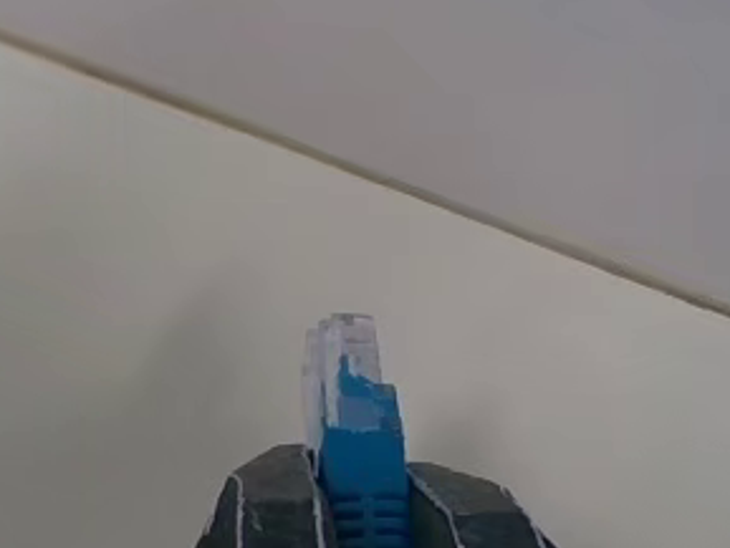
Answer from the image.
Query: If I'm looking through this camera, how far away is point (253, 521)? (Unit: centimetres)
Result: 7.4
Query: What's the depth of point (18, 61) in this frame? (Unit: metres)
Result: 0.201
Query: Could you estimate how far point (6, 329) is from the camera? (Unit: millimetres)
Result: 157
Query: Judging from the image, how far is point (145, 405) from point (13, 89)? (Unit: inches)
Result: 3.2
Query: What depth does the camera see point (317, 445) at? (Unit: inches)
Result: 3.5
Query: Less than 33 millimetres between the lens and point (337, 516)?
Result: No.
